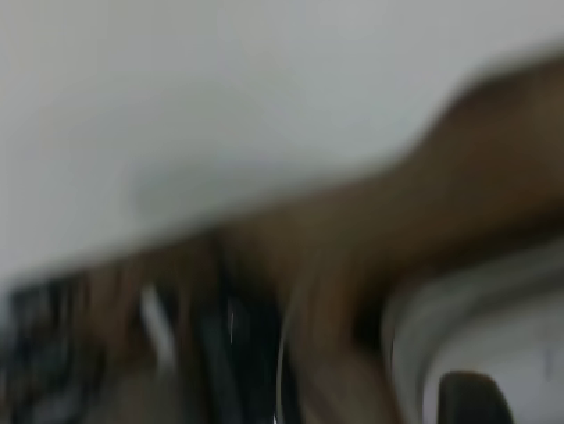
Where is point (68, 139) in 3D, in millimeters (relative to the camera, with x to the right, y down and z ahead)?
(-98, -33, 398)

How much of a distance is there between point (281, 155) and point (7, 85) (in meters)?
0.127

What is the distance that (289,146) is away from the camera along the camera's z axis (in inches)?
15.78

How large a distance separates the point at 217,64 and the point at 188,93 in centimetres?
1.9

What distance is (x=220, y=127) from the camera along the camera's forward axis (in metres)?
0.399

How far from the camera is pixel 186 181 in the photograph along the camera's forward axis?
15.79 inches

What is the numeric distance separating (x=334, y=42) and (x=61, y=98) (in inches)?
5.01

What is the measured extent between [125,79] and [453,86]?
0.501 feet

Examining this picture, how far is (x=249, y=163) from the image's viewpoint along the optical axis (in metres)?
0.401

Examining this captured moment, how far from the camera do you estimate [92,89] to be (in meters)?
0.396

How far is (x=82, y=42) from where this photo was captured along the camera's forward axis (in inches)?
15.49

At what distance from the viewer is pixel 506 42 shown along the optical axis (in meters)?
0.399

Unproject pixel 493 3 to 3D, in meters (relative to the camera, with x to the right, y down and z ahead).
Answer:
(0.098, -0.097, 0.397)

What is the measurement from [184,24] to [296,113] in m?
0.065

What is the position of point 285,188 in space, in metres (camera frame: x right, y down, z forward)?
(0.002, -0.011, 0.403)

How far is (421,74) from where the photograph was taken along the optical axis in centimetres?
39.9

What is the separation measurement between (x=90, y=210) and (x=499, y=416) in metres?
0.317

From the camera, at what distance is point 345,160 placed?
15.85 inches
